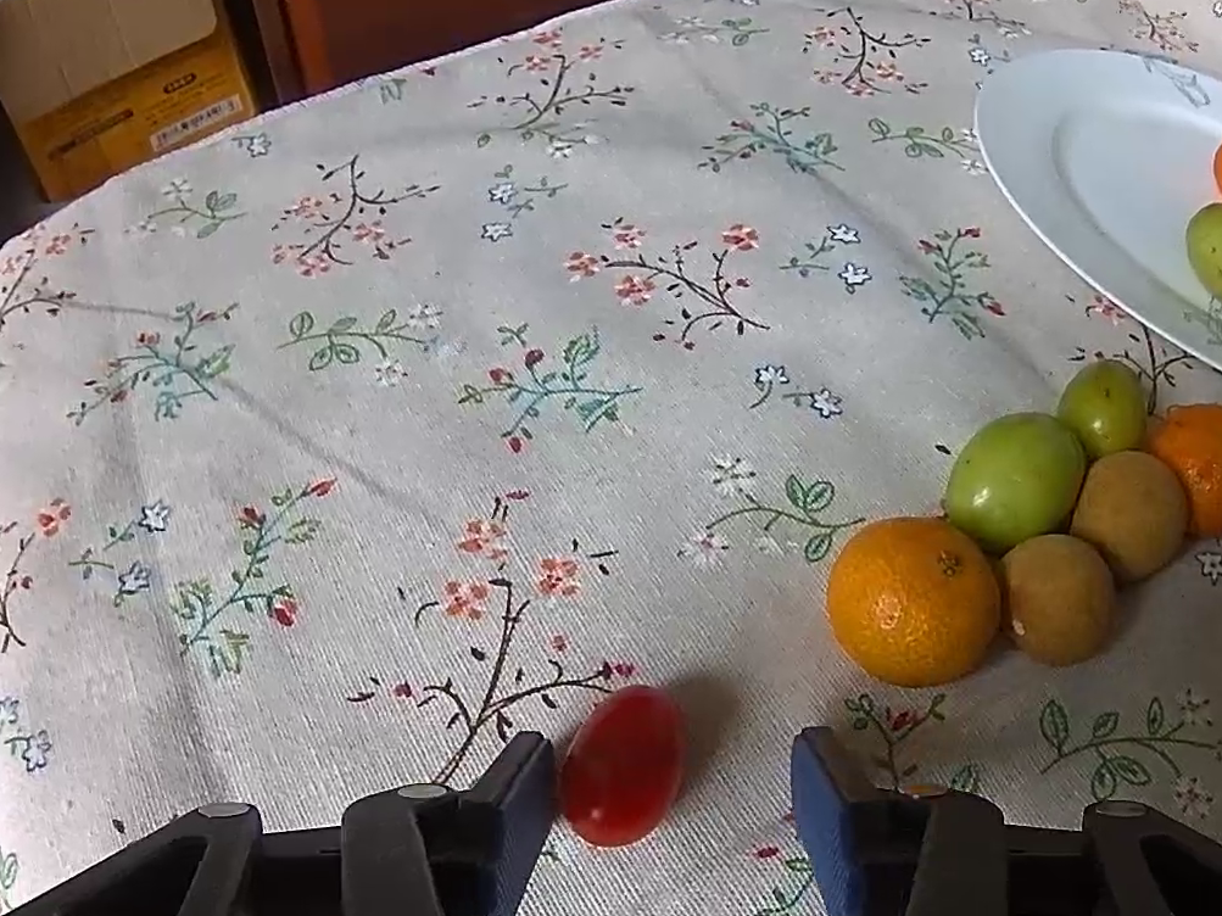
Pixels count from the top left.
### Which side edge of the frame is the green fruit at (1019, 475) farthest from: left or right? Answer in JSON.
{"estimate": "left"}

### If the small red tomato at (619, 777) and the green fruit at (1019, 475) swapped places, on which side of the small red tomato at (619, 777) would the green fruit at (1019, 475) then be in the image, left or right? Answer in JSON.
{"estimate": "left"}

